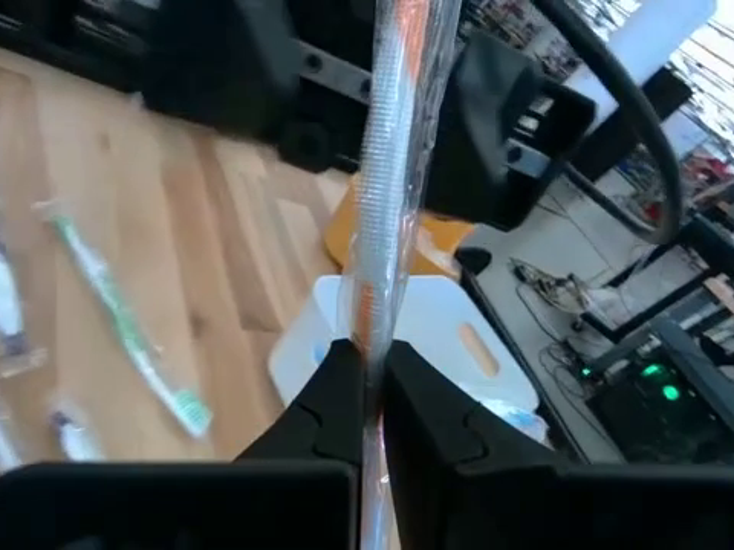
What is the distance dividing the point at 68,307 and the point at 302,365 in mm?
154

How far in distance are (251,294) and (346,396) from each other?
1.144 feet

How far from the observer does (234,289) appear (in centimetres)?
40.3

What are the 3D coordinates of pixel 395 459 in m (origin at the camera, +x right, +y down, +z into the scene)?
(0.005, 0.031, 0.085)

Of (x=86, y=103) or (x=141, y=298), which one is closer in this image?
(x=141, y=298)

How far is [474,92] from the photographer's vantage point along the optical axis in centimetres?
14.8

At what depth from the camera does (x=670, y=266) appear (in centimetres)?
349.5

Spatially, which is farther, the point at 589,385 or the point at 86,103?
the point at 589,385

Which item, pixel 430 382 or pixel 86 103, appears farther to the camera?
pixel 86 103

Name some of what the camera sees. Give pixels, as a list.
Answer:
- orange wrapped toothbrush (389, 182)

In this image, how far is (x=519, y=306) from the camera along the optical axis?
316.6 cm

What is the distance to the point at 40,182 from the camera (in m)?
0.345

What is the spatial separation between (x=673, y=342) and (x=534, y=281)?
992mm

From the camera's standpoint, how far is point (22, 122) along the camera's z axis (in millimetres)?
371

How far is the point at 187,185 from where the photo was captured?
0.454 metres

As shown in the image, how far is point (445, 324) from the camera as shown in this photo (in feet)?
1.581

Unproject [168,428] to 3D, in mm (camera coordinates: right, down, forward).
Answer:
(-119, 92, 288)

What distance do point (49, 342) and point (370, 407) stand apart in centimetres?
26.1
